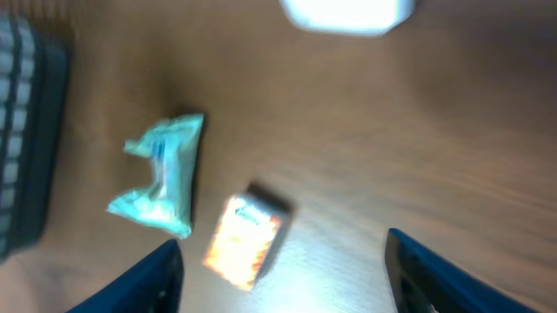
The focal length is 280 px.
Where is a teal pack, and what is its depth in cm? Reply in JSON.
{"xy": [155, 204], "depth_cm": 28.1}
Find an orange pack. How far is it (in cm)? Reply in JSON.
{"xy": [250, 224], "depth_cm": 24.9}
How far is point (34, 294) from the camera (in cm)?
44.0
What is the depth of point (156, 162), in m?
0.282
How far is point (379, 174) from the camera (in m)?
0.234
